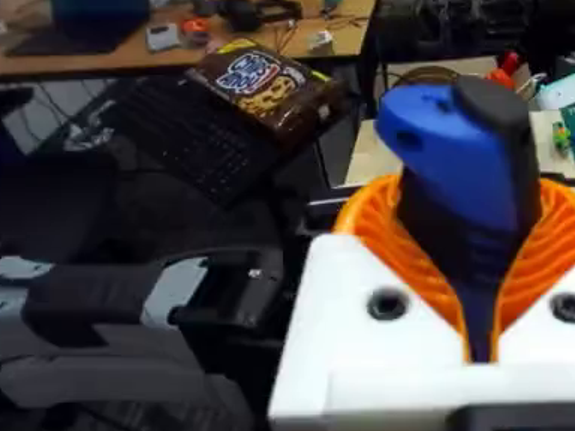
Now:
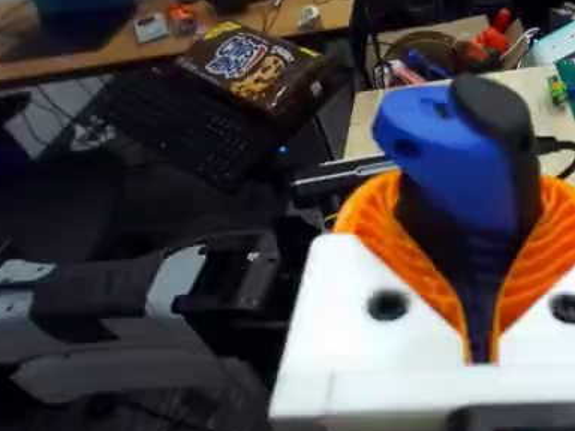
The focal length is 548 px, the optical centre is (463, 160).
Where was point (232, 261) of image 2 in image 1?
[233, 276]
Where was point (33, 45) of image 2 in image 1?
[43, 42]
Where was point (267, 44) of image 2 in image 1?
[279, 64]
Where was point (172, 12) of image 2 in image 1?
[186, 24]
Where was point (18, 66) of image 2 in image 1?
[24, 61]
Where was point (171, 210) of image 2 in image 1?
[158, 219]
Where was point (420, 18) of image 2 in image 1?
[427, 53]
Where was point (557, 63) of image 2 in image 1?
[562, 110]
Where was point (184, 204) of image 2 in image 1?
[172, 214]
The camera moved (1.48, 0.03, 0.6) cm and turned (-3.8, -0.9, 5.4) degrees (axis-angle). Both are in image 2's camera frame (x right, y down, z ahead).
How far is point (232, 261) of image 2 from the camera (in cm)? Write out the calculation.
Same point in image 1: (233, 276)
Lens distortion: small
Corrected for the turn = (233, 276) rotated by (3.8, 0.9, -5.4) degrees = (256, 258)
Shift in x = 256 - 232 = 24 px
Pixels from centre = 256 - 463 = -207 px
Depth = (focal length × move right - pixels from centre × move ahead) / shift = (548 × 1.48 - (-207) × 0.6) / 24 = (811.04 - (-124.2)) / 24 = 935.24 / 24 = 39.0 cm
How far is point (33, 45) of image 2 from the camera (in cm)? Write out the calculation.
Same point in image 1: (43, 42)
Lens distortion: small
Corrected for the turn = (43, 42) rotated by (3.8, 0.9, -5.4) degrees = (40, 45)
Shift in x = 40 - 33 = 7 px, too small to triangulate
Estimated depth ≈ 153.7 cm
